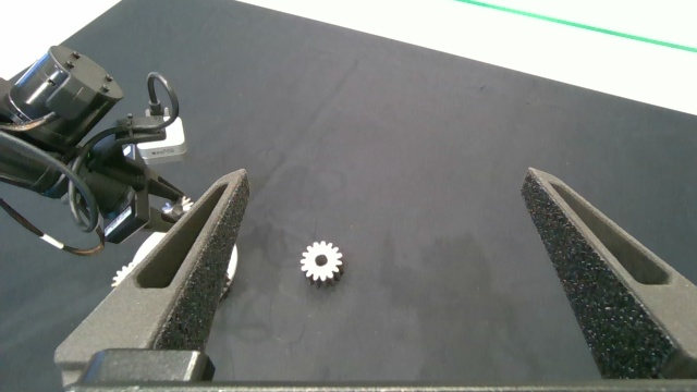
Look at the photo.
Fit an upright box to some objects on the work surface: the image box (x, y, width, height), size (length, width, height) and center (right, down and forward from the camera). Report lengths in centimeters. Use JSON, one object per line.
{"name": "small white gear", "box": [301, 241, 42, 45], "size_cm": [5.1, 4.8, 2.6], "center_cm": [-3.3, 8.8, 44.9]}

